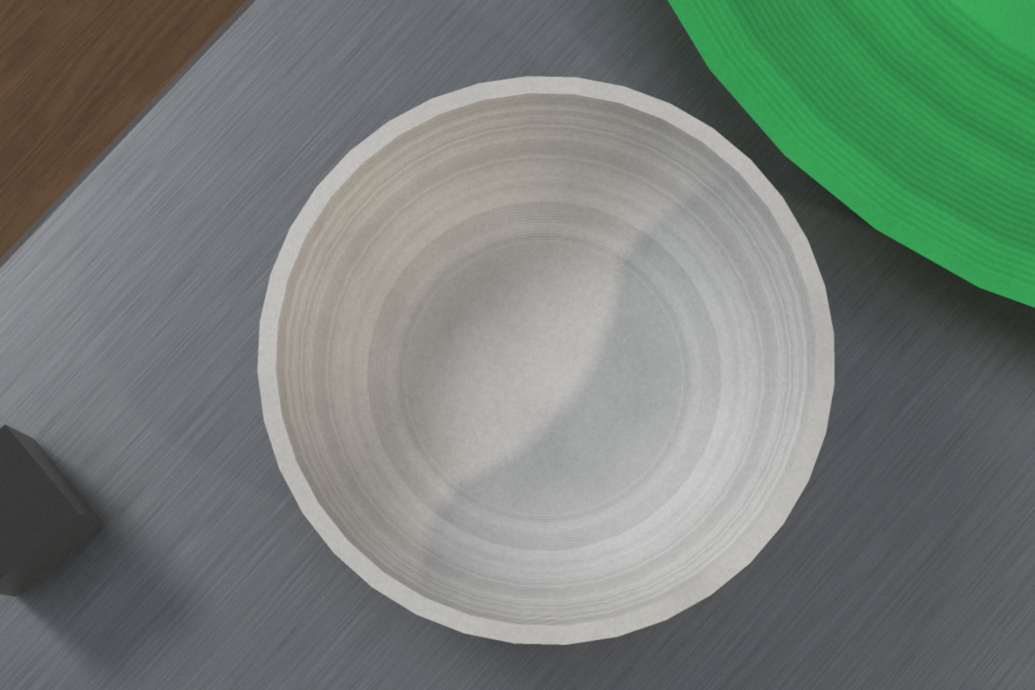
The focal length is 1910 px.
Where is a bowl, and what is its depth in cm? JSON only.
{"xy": [546, 360], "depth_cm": 33.6}
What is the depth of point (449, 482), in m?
0.332
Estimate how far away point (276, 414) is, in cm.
31.0
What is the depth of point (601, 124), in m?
0.325
